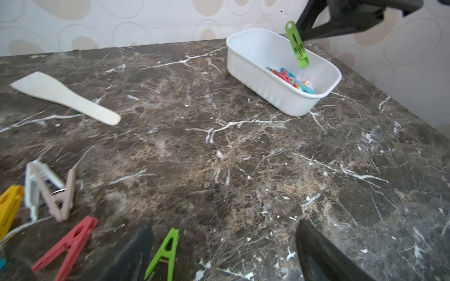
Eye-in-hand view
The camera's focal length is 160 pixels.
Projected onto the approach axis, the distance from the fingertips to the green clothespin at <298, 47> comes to 0.175 m.
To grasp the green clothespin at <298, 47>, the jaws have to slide right.
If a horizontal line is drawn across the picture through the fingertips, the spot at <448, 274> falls below it.
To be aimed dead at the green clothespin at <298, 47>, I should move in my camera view up.
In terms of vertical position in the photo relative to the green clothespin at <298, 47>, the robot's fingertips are further down.
